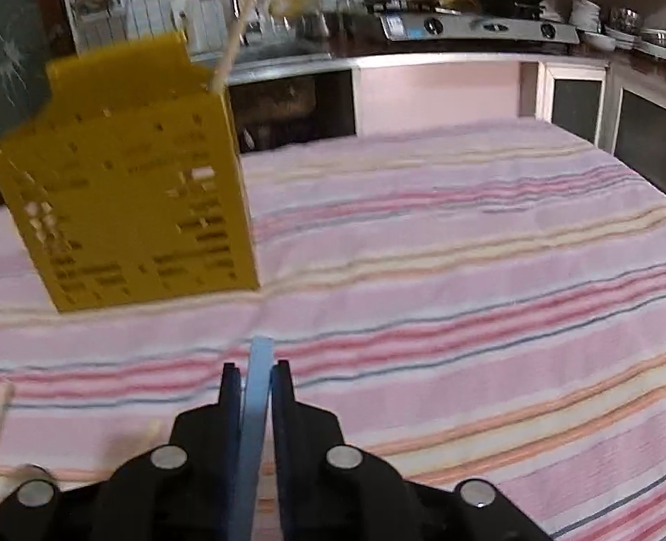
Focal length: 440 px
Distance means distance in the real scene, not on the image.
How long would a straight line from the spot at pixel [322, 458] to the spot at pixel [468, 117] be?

1258 mm

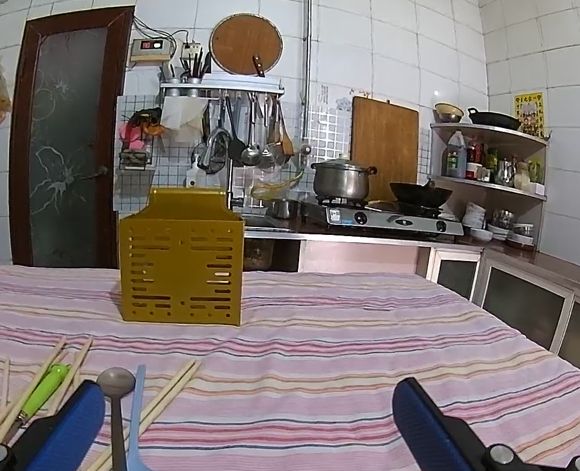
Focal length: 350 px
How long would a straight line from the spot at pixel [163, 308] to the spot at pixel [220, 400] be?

183 mm

